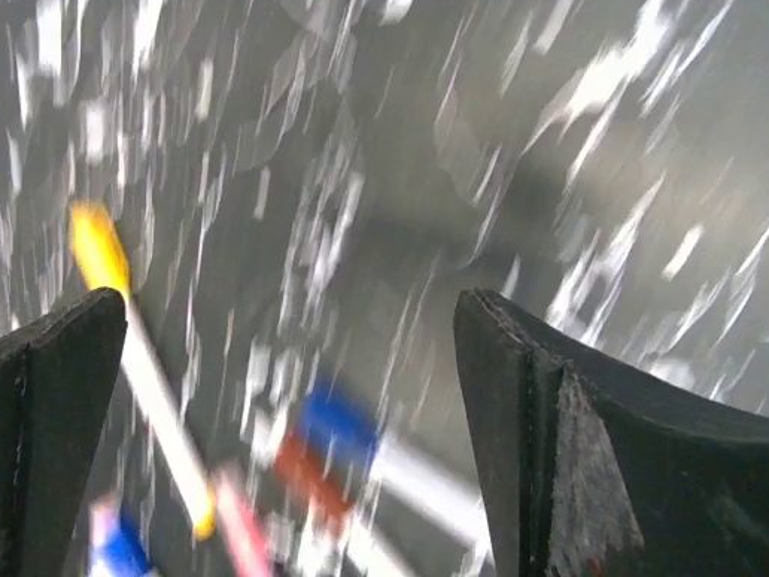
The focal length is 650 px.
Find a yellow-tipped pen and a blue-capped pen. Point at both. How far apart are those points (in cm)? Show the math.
Yellow-tipped pen: pixel (93, 233), depth ≈ 27.3 cm
Blue-capped pen: pixel (334, 427), depth ≈ 26.1 cm
Offset across the image ≈ 12.8 cm
Depth offset = 27.3 − 26.1 = 1.2 cm
Total distance = √(offset across the image² + depth offset²) = √(12.8² + 1.2²) = 12.9 cm
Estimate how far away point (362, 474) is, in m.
0.261
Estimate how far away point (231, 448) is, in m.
0.277
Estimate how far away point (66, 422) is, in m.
0.111
